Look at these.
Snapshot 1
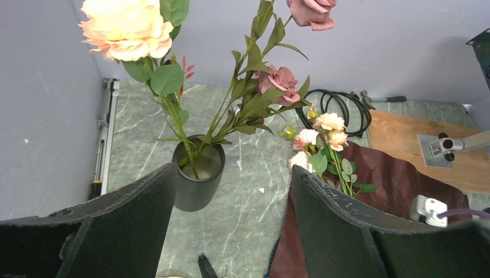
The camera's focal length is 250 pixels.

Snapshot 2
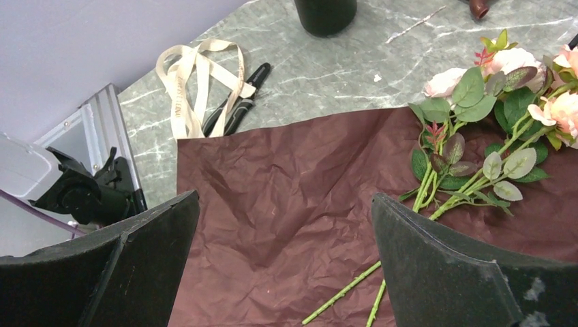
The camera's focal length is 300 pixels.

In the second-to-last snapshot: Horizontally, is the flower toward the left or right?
Left
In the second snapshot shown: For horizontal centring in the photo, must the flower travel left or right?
Left
